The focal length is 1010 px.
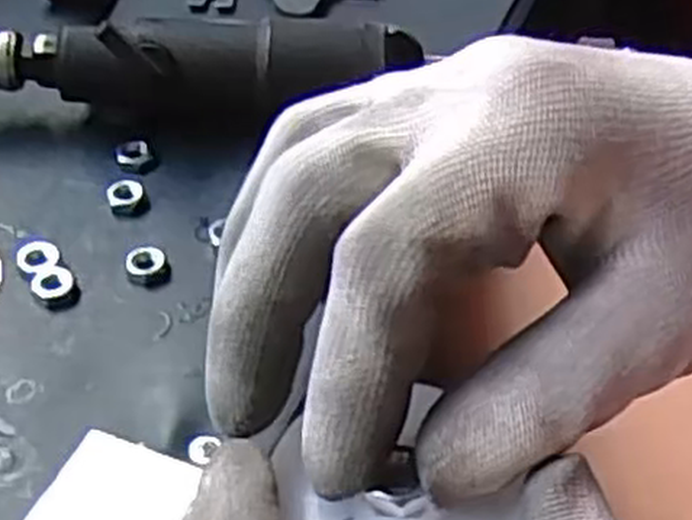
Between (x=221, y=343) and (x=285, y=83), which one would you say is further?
(x=285, y=83)

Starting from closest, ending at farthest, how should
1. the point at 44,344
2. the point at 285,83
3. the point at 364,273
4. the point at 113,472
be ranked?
the point at 364,273 → the point at 113,472 → the point at 44,344 → the point at 285,83

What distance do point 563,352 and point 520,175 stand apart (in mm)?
34

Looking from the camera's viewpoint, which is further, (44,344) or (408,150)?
(44,344)

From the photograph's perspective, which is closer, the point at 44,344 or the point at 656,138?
the point at 656,138

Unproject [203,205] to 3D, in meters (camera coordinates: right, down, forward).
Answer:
(-0.053, -0.020, 0.380)

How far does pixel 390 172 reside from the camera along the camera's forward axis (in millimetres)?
190

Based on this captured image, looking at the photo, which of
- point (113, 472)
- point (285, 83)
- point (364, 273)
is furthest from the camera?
point (285, 83)

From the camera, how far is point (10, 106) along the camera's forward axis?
1.348 ft

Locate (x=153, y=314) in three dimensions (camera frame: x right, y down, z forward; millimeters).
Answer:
(-65, 18, 342)

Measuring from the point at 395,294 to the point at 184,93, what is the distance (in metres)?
0.237

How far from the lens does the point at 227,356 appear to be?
0.630ft

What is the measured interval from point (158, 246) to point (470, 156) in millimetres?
204

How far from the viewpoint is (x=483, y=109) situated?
0.181 metres

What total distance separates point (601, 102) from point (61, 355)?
211mm

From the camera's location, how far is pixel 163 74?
38.3 centimetres

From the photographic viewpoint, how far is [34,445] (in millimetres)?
304

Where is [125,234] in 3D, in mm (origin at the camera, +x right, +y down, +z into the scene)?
(-79, -9, 367)

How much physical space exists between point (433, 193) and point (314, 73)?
23.1 cm

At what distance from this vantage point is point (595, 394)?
0.602 feet

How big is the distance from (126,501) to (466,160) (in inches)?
6.39

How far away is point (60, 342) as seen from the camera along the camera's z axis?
33.3 cm

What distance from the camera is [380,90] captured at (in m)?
0.206
